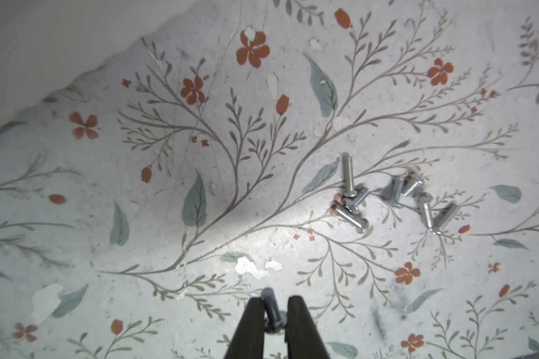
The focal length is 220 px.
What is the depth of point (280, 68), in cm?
11.1
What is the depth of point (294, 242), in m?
0.137
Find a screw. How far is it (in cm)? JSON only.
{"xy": [357, 222], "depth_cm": 13.5}
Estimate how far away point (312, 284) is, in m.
0.146
